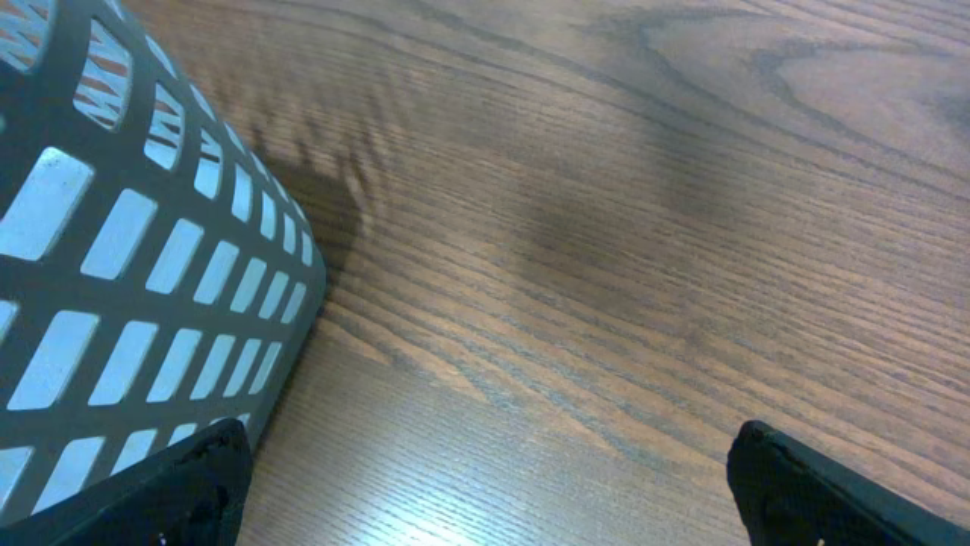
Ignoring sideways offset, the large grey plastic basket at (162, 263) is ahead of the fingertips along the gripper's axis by 6.5 centimeters.
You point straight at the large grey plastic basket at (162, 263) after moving 9.9 centimeters left and 1.0 centimeters up.
